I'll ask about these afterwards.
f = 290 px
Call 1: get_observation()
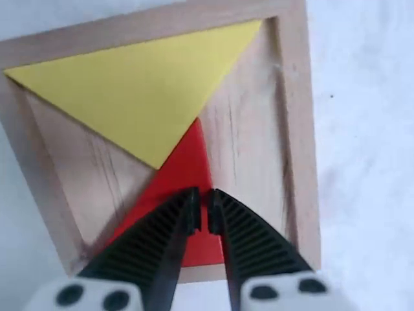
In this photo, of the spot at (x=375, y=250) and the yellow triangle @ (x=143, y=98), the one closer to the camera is the yellow triangle @ (x=143, y=98).
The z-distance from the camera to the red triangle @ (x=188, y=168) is 0.134 m.
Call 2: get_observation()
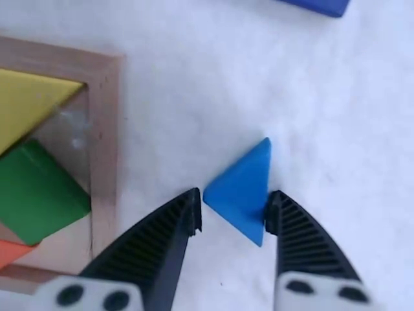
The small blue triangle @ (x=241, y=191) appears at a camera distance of 0.116 m.
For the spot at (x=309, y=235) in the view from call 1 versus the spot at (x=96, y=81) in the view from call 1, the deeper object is the spot at (x=309, y=235) in the view from call 1.
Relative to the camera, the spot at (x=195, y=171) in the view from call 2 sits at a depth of 0.119 m.
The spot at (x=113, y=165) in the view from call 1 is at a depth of 0.142 m.
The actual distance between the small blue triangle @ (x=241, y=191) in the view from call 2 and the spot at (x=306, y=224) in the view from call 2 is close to 0.027 m.
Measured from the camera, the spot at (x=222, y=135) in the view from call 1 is 0.136 m away.
